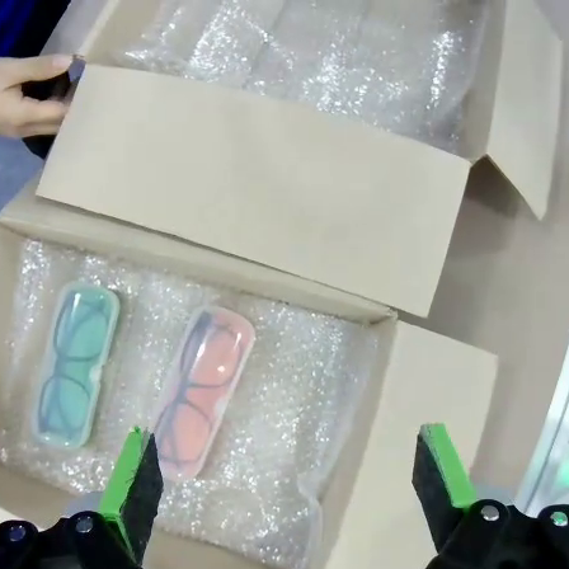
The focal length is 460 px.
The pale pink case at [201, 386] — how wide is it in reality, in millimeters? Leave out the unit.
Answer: 57
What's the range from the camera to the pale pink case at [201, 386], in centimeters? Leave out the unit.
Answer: 42.2
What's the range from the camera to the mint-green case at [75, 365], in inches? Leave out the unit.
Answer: 16.8
